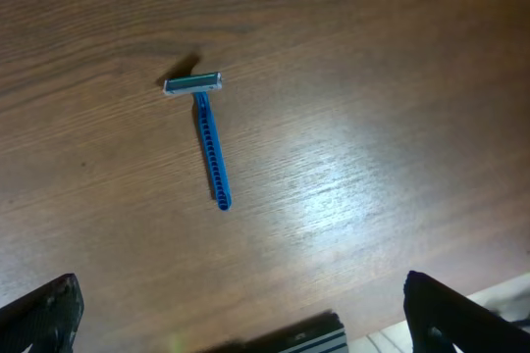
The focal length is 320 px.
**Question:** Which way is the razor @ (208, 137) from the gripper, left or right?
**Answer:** left

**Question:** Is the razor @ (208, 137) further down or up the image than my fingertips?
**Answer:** up

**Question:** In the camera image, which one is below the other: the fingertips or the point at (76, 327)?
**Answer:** the point at (76, 327)

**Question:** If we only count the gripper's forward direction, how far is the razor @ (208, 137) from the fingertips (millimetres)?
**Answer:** 169

